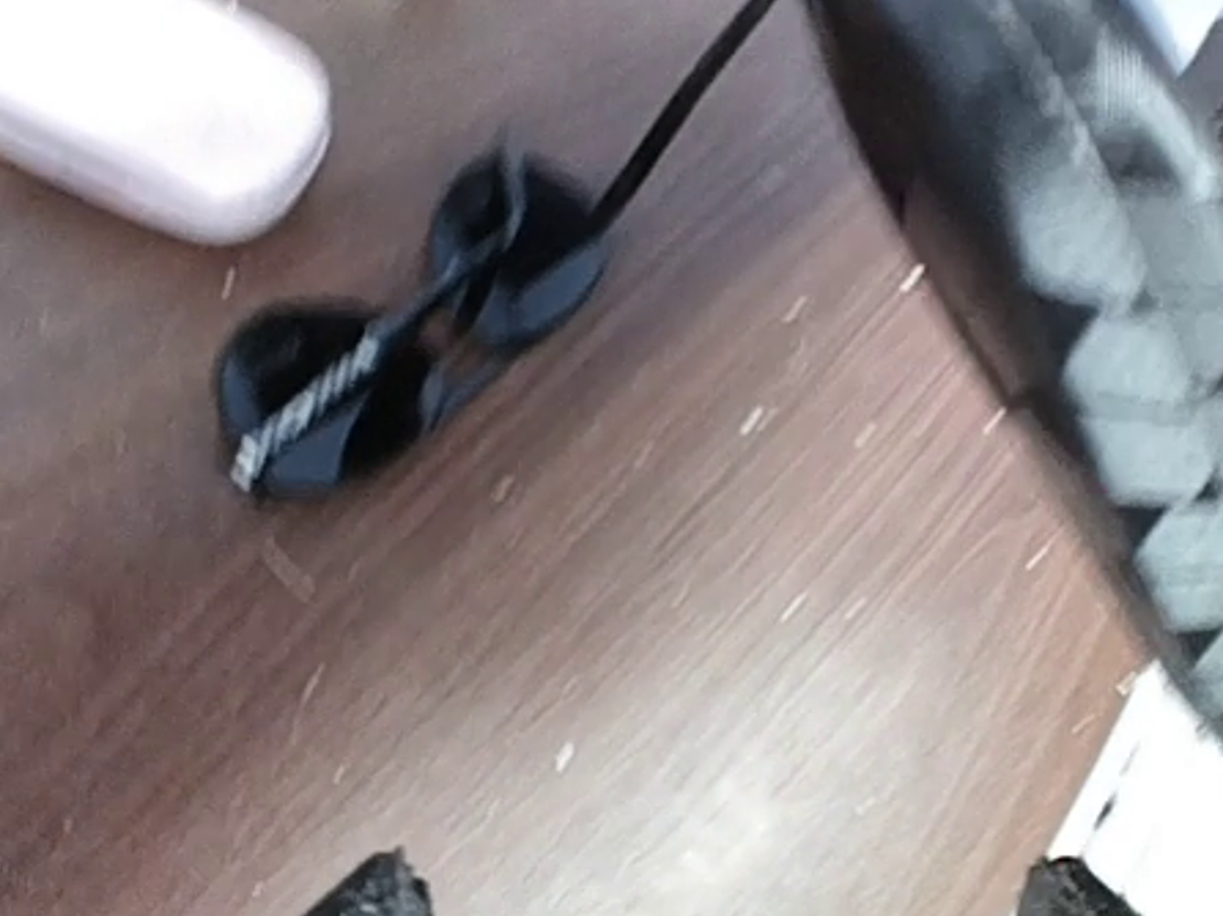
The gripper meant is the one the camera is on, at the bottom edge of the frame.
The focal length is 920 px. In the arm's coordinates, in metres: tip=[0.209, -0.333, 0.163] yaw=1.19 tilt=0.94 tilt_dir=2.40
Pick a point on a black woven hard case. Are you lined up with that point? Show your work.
Black woven hard case: pixel (1076, 272)
Going straight down, the gripper lands at: (470, 856)
Gap right in the image ≈ 0.003 m
Gap up in the image ≈ 0.050 m
Image right, in the arm's axes = (cos(yaw), sin(yaw)) = (cos(1.19), sin(1.19)) = (0.372, 0.928)
Image up, in the arm's axes = (-sin(yaw), cos(yaw)) = (-0.928, 0.372)
Move = gap right · image right + gap up · image up = 0.003 · (0.372, 0.928) + 0.050 · (-0.928, 0.372) = (-0.045, 0.021) m
Goal = tip + move = (0.209, -0.333) + (-0.045, 0.021) = (0.164, -0.312) m
Distance to move = √((-0.045)² + 0.021²) = 0.050 m
Lined up (within 0.02 m)? 0.050 ≥ 0.02, so no
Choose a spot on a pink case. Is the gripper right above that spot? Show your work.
Pink case: pixel (91, 75)
Going straight down, the gripper lands at: (470, 856)
Gap right in the image ≈ -0.139 m
Gap up in the image ≈ 0.178 m
Image right, in the arm's axes = (cos(yaw), sin(yaw)) = (cos(1.19), sin(1.19)) = (0.372, 0.928)
Image up, in the arm's axes = (-sin(yaw), cos(yaw)) = (-0.928, 0.372)
Move = gap right · image right + gap up · image up = -0.139 · (0.372, 0.928) + 0.178 · (-0.928, 0.372) = (-0.217, -0.063) m
Goal = tip + move = (0.209, -0.333) + (-0.217, -0.063) = (-0.008, -0.396) m
Distance to move = √((-0.217)² + (-0.063)²) = 0.226 m
Lined up (within 0.02 m)? 0.226 ≥ 0.02, so no
